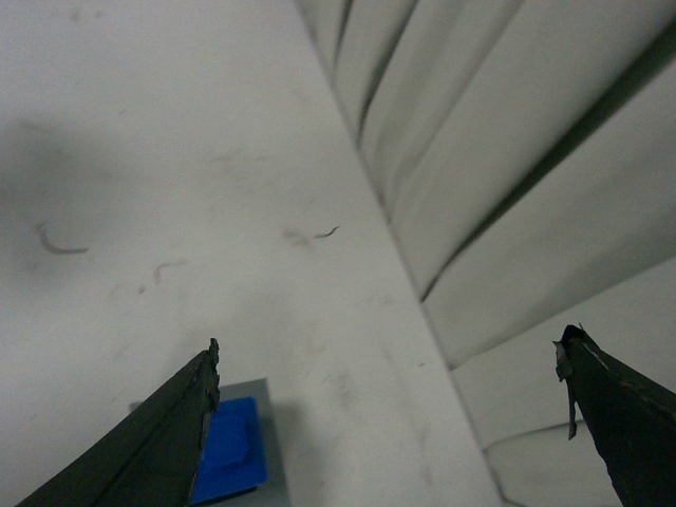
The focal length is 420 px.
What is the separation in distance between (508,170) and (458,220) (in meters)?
0.076

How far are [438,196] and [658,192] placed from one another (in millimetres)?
196

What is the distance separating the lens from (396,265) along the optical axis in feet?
1.674

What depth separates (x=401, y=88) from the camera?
1.416 ft

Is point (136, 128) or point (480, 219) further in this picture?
point (136, 128)

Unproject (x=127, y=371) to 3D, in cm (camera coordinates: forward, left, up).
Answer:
(33.8, 17.1, -9.1)

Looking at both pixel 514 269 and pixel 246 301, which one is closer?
pixel 514 269

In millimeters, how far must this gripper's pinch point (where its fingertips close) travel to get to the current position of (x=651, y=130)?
208

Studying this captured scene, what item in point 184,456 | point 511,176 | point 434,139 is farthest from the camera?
point 434,139

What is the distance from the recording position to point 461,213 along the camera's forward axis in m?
0.376

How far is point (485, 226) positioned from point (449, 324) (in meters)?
0.121

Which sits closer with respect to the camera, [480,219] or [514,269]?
[514,269]

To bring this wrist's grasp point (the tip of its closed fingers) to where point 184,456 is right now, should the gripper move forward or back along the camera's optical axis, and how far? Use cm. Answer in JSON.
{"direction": "back", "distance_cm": 1.7}

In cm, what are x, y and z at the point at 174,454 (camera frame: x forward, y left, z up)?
(7.9, 3.1, -3.7)

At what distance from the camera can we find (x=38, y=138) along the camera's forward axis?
43.3 centimetres

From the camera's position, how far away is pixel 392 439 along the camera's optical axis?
1.294ft

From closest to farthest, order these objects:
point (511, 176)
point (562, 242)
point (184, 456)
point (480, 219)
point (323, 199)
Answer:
point (184, 456)
point (562, 242)
point (511, 176)
point (480, 219)
point (323, 199)

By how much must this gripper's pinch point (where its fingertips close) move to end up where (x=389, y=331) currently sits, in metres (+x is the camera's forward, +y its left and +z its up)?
(0.357, -0.047, -0.056)

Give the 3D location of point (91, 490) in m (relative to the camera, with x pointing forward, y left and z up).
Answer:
(0.061, 0.036, -0.034)

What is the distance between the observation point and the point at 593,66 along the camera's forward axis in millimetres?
242

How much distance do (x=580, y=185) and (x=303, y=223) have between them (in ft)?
1.000

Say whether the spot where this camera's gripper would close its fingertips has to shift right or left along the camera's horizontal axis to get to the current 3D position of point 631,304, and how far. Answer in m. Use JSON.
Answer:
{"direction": "right", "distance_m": 0.156}

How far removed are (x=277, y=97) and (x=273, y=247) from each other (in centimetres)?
25.1

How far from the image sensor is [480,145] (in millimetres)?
334

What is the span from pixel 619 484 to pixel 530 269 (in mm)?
246

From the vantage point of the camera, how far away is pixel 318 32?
64.5 cm

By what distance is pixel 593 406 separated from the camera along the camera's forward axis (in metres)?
0.089
